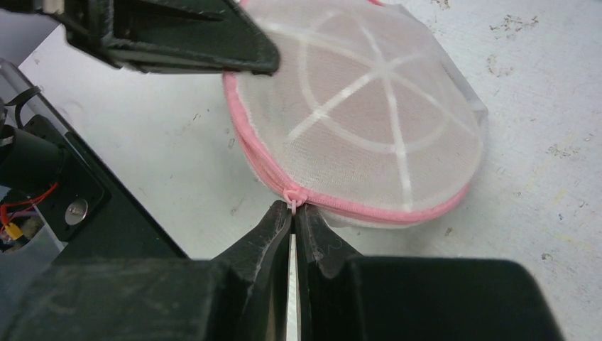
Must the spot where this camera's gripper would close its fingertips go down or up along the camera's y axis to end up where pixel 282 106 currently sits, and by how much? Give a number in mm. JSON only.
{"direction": "up", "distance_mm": 50}

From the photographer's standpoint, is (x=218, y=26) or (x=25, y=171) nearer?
(x=218, y=26)

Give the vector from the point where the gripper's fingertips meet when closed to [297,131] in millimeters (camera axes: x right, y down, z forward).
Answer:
(3, -36, -2)

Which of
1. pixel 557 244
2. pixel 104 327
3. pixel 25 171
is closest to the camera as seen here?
pixel 104 327

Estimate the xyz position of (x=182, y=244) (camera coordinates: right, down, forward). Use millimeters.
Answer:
(-111, 70, 292)

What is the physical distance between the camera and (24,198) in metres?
0.356

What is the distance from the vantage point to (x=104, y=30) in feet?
0.438

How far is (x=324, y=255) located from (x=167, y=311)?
56mm

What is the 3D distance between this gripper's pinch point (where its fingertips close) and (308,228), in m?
0.045

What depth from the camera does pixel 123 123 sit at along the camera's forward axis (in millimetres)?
374

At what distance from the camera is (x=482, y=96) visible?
0.261 metres

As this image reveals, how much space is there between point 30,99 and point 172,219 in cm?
32.6

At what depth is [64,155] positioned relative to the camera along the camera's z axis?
0.364 m

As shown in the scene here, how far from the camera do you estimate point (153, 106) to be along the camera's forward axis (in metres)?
0.369

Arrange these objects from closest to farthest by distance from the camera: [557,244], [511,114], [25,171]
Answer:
[557,244] < [511,114] < [25,171]

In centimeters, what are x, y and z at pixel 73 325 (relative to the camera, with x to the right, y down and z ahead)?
(-2.2, 1.5, 2.9)

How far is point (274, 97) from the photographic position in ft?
0.511

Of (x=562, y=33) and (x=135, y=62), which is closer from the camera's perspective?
(x=135, y=62)

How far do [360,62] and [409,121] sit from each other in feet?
0.129

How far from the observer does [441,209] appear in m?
0.147

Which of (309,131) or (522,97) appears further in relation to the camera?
(522,97)

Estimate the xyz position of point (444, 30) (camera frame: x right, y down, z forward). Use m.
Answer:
(0.140, -0.135, 0.295)

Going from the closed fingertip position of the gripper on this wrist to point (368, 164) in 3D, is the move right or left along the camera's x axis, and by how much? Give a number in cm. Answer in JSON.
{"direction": "right", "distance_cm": 3.6}

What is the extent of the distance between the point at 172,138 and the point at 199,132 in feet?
0.112

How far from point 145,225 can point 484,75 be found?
350 millimetres

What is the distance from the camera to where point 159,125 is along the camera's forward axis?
1.165 feet

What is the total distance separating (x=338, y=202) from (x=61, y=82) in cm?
49.5
